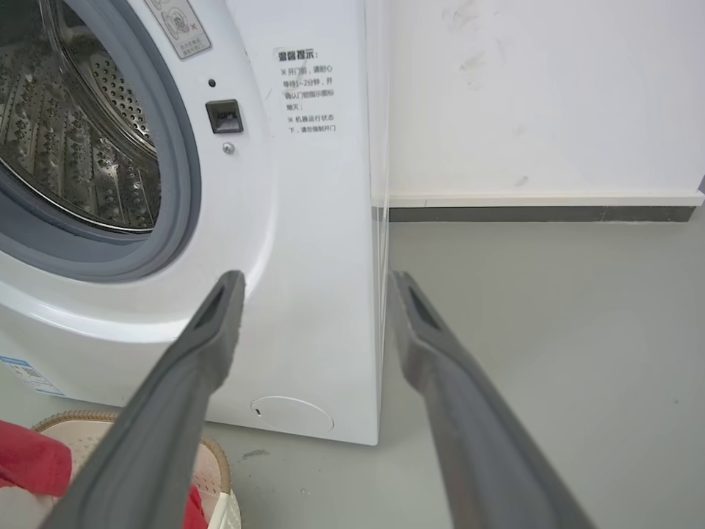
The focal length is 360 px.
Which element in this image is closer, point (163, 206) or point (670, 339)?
point (163, 206)

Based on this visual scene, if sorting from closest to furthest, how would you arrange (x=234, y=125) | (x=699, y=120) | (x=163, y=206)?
(x=234, y=125) → (x=163, y=206) → (x=699, y=120)

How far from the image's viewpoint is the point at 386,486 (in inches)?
19.61

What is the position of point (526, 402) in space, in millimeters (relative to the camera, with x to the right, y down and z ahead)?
(263, 211, 581)

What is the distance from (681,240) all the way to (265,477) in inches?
38.04

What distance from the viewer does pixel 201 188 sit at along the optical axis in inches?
11.15

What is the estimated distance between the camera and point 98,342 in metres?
0.420

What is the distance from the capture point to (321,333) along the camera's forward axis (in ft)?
1.165

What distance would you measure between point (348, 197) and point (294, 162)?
44mm

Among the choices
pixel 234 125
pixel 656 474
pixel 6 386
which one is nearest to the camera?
pixel 234 125

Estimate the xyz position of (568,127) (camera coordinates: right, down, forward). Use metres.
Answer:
(0.435, -0.279, 0.773)

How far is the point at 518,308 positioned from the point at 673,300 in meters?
0.278

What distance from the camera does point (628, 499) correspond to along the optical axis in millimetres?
476

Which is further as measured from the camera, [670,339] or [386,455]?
[670,339]

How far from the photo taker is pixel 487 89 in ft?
2.446

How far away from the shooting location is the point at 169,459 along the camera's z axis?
5.9 cm

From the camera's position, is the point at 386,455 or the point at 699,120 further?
the point at 699,120

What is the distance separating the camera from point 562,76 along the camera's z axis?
28.04 inches

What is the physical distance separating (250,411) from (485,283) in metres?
0.534

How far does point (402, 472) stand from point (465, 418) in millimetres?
513

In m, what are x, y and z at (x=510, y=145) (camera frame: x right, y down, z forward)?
(0.335, -0.258, 0.813)

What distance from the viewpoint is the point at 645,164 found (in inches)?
31.63

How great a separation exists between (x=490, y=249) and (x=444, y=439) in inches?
33.24
